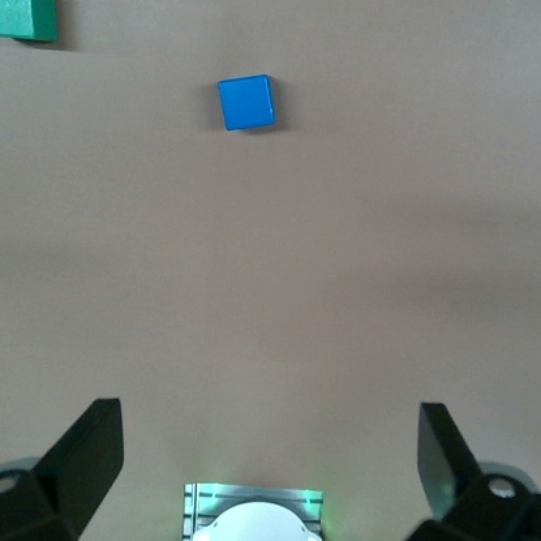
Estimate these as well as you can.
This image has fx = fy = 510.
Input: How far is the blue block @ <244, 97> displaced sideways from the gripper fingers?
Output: 5.1 cm to the left
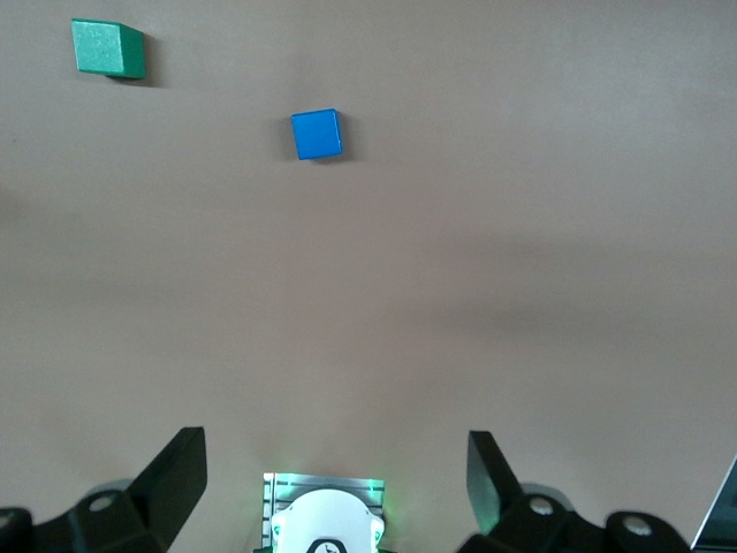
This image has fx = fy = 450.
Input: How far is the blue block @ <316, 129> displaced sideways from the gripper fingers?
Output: 4.8 cm to the left
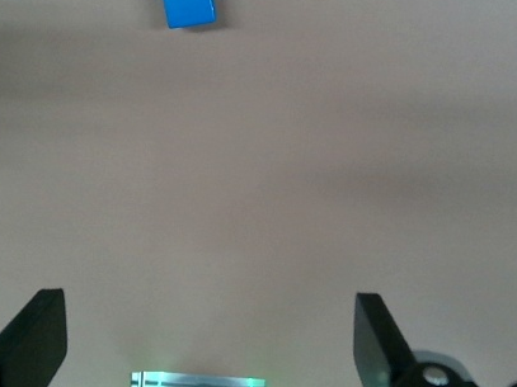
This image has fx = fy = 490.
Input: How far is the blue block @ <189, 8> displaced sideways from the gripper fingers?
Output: 4.6 cm to the left
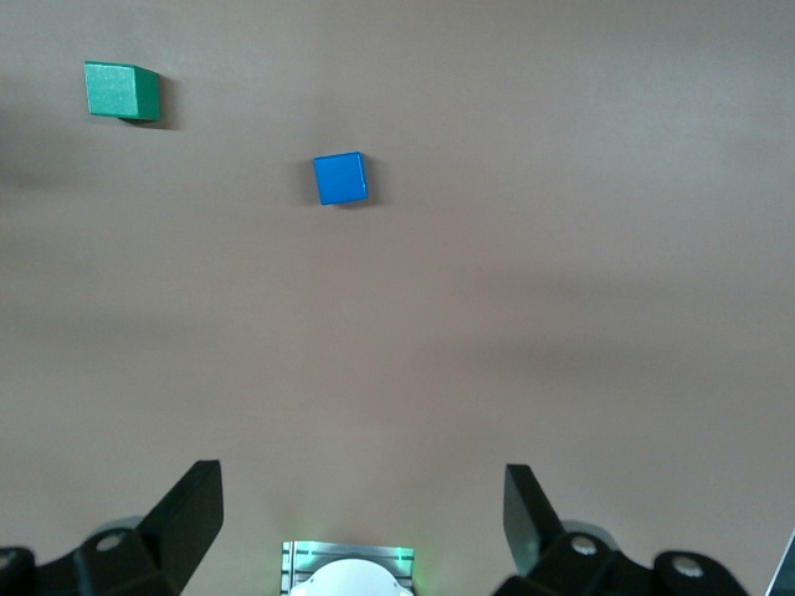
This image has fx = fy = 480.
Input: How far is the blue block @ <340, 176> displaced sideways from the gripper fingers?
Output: 4.9 cm to the left
